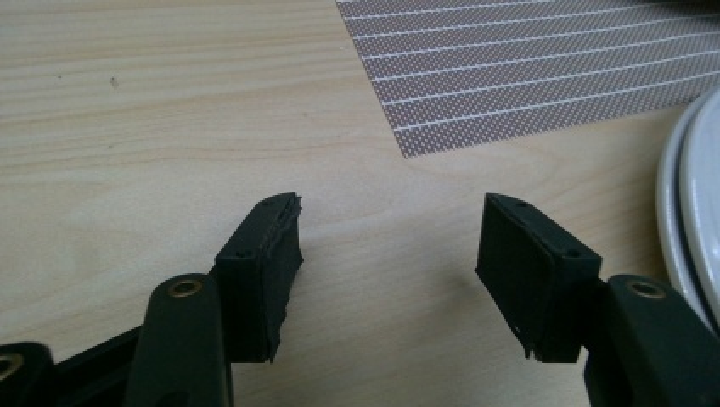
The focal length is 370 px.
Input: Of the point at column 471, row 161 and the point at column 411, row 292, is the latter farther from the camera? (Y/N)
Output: N
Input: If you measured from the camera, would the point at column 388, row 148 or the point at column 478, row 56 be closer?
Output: point at column 388, row 148
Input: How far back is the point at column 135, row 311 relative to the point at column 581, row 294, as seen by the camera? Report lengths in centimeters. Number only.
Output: 3.0
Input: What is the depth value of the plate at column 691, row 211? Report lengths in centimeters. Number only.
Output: 10.4
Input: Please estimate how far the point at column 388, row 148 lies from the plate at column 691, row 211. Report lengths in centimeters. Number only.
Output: 9.2
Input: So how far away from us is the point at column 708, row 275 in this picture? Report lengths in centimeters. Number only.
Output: 9.6
